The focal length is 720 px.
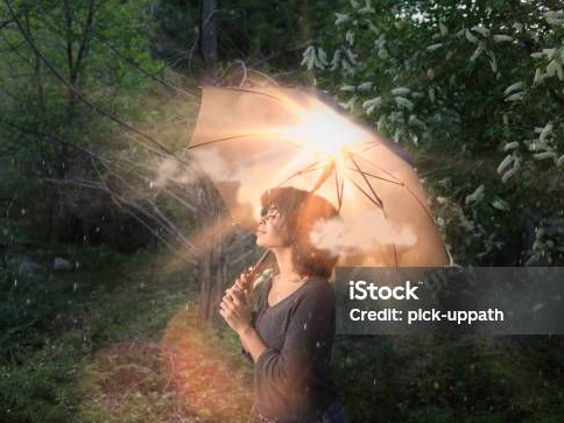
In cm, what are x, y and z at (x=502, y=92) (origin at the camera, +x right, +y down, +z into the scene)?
(193, -104, 633)

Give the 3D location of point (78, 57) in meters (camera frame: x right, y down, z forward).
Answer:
(-4.22, -3.19, 14.94)

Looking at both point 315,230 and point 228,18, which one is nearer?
point 315,230

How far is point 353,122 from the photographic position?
371cm

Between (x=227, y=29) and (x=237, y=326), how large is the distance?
1137 cm

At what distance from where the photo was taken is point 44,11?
38.9 feet

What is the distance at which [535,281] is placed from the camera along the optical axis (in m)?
8.64

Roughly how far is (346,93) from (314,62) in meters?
0.62

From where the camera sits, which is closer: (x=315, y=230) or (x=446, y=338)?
(x=315, y=230)

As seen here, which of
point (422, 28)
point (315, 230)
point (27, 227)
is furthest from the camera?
point (27, 227)

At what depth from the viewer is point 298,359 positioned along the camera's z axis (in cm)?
313

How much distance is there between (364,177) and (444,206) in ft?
11.2

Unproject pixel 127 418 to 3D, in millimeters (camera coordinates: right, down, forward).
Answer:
(-1737, 2334, 8046)

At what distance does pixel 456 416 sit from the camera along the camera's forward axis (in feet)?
28.4

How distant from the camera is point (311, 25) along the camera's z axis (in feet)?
42.1

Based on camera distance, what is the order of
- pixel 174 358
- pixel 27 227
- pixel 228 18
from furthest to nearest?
1. pixel 27 227
2. pixel 228 18
3. pixel 174 358

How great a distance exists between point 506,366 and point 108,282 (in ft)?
30.0

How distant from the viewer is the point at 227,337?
1050 centimetres

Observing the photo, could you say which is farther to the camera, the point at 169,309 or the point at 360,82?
the point at 169,309

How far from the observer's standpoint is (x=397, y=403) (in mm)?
8849

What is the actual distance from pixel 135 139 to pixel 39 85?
10.3 feet

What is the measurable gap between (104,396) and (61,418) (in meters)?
0.88

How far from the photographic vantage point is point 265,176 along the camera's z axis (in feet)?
14.0
